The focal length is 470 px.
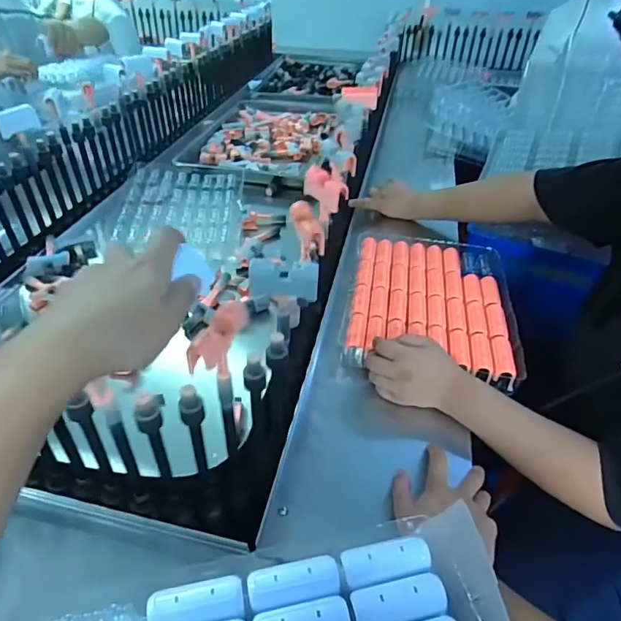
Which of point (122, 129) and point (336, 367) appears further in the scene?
point (122, 129)

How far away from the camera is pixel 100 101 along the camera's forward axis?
113.2 centimetres

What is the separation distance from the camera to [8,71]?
1.160 m

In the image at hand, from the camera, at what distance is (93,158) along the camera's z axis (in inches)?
43.81

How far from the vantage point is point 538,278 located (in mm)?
1097

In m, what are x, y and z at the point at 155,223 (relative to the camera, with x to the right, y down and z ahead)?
(-0.334, -0.186, 0.997)

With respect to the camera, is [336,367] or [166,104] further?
[166,104]

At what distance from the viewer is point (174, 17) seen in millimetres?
2435

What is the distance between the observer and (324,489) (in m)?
0.573

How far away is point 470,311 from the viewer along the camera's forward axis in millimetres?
815

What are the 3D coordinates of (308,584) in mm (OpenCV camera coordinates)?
(-2, 226, 388)

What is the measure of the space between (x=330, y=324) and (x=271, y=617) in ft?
1.667

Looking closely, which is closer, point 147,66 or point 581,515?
point 581,515

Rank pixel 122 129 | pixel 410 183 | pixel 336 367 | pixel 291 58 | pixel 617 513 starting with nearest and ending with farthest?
pixel 617 513
pixel 336 367
pixel 122 129
pixel 410 183
pixel 291 58

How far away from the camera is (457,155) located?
1479mm

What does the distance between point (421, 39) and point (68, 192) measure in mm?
2072

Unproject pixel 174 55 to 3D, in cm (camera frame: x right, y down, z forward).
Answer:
(-41.4, -77.6, 140.9)

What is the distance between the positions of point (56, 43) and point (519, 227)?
3.887ft

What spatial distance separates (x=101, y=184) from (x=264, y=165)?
1.405 feet

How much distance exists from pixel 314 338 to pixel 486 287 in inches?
13.57

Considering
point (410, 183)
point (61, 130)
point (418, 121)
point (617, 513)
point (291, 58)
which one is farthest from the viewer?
point (291, 58)

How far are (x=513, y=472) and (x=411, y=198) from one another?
0.674 meters

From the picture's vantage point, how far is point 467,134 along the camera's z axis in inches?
57.22
